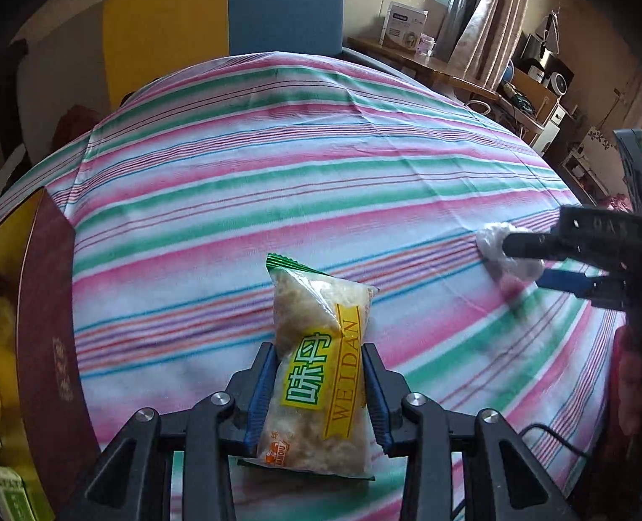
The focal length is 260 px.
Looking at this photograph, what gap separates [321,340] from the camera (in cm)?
9.8

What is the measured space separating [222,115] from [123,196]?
0.479 ft

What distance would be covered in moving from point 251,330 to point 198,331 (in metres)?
0.03

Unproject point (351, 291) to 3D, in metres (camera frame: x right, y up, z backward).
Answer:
(0.014, -0.014, -0.115)

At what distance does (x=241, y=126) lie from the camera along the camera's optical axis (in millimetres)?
240

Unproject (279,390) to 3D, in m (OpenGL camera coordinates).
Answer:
(-0.016, -0.050, -0.090)

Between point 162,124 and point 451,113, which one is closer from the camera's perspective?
point 162,124

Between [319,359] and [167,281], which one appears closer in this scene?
[319,359]

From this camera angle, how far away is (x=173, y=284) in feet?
0.44

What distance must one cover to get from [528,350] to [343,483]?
0.535 feet

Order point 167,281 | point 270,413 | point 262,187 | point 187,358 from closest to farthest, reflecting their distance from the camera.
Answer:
point 270,413, point 187,358, point 167,281, point 262,187

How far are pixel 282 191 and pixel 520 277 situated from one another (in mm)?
198

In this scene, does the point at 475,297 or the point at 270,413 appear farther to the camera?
the point at 475,297

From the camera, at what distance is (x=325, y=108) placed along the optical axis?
279 millimetres

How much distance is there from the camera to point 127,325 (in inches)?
4.47

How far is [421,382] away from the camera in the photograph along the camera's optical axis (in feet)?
0.41

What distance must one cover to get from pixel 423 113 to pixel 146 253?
418 mm

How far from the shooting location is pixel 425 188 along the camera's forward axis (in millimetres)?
227

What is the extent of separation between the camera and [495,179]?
0.28m

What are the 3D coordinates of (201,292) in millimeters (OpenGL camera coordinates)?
(-68, -18, -135)

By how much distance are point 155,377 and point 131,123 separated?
0.978 ft

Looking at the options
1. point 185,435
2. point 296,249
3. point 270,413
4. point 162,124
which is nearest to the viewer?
point 185,435

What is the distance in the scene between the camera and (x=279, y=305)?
0.11 metres
